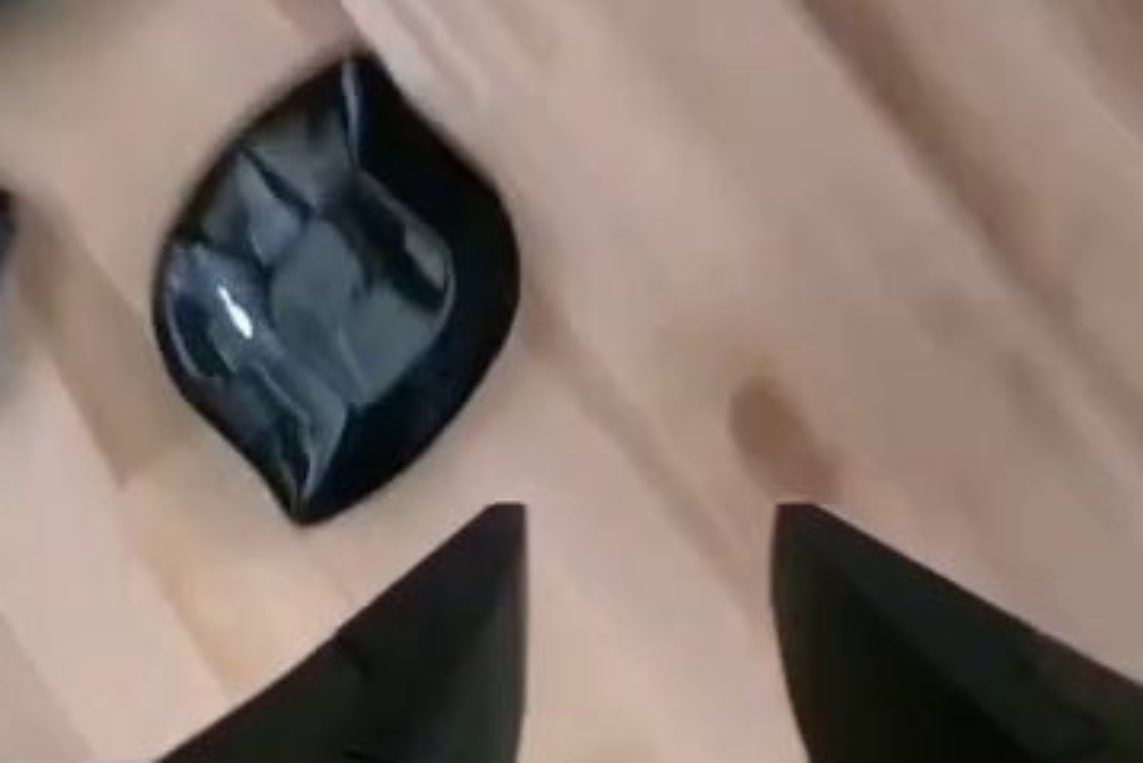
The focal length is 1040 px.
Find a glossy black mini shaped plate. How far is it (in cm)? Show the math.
Location: (336, 272)
Opposite edges: (203, 410), (469, 166)
Size in the image = sqrt((469 - 203)**2 + (410 - 166)**2) = 361 px
Real size ~ 8.5 cm
Depth = focal length * real size / size in the image = 1040 * 8.5 / 361 = 24.5 cm
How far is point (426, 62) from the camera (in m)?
0.262
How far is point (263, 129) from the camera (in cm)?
24.1
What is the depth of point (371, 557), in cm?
26.6
